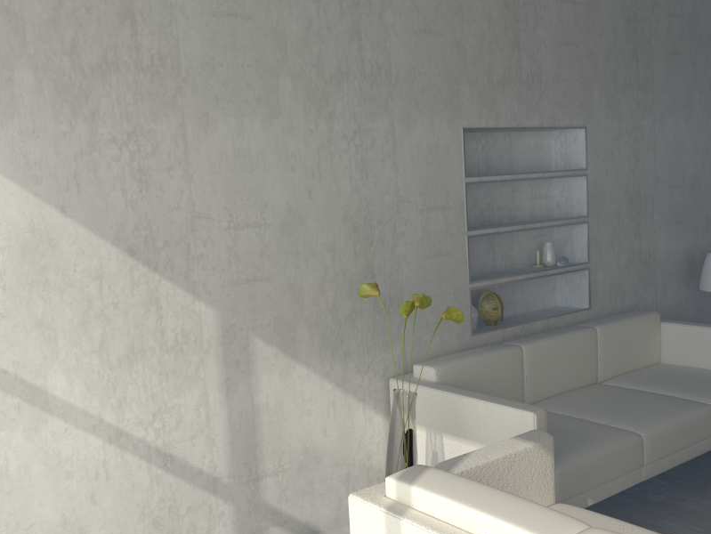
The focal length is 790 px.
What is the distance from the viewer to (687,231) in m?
4.96

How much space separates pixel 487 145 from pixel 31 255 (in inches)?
96.0

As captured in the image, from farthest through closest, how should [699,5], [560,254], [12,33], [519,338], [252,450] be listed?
[699,5] > [560,254] > [519,338] > [252,450] > [12,33]

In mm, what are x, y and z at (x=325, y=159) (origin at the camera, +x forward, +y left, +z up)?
(3238, 125, 439)

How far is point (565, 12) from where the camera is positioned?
4.14 metres

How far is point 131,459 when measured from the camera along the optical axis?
2767mm

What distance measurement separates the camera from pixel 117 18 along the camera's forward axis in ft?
8.77

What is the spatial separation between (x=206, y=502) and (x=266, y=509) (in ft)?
0.92

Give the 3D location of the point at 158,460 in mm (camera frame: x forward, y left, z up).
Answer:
(2833, 716, -705)

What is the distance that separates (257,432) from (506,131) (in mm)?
2093

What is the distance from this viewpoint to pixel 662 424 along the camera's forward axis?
11.0 ft

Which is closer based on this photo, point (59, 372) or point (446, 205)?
point (59, 372)

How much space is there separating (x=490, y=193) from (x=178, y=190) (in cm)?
190

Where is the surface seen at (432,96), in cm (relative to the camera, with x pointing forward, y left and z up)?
(359, -34, 77)

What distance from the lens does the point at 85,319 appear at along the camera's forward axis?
8.68 feet

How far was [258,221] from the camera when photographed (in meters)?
3.05

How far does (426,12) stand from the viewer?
355 centimetres

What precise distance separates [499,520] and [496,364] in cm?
178

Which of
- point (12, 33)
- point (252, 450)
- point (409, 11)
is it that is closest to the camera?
point (12, 33)

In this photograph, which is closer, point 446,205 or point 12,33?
point 12,33

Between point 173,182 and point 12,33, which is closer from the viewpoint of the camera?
point 12,33

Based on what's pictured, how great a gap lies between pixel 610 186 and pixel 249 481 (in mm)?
2618

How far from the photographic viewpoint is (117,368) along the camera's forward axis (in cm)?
272
